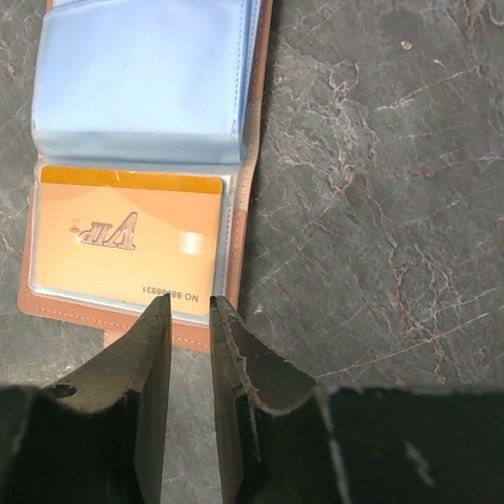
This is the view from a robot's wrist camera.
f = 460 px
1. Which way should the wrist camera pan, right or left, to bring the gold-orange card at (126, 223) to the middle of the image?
left
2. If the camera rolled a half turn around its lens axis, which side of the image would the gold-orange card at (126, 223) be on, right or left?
right
